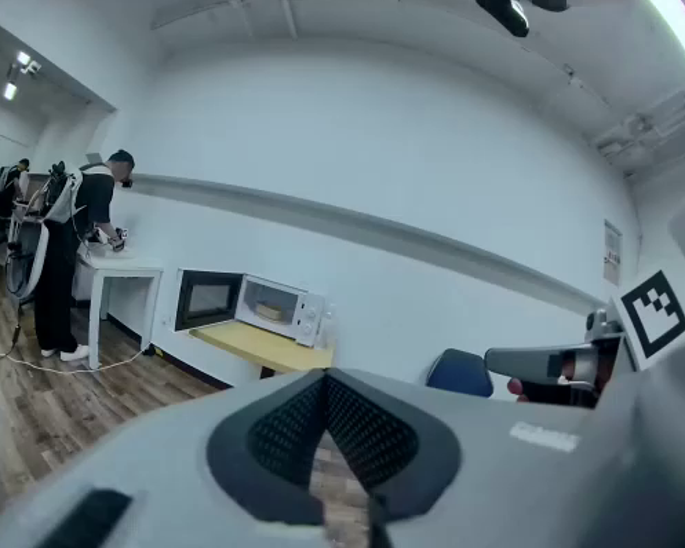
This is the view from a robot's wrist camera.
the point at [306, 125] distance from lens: 1200 mm
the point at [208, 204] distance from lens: 1369 mm
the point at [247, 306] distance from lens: 1031 mm
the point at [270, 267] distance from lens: 1337 mm
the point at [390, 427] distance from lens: 66 mm
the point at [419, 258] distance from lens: 1311 mm
